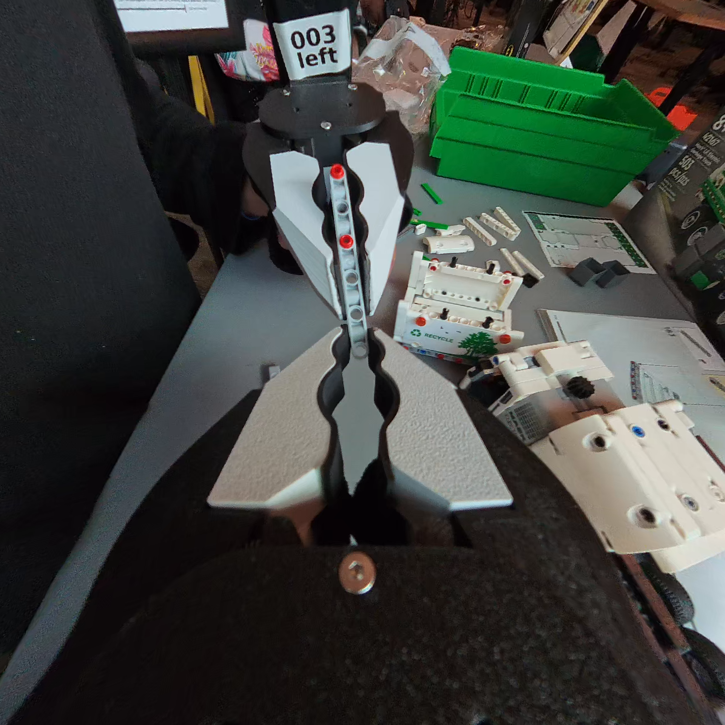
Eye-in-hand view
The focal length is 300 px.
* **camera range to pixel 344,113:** 171 millimeters
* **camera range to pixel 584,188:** 443 millimeters
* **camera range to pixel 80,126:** 150 millimeters
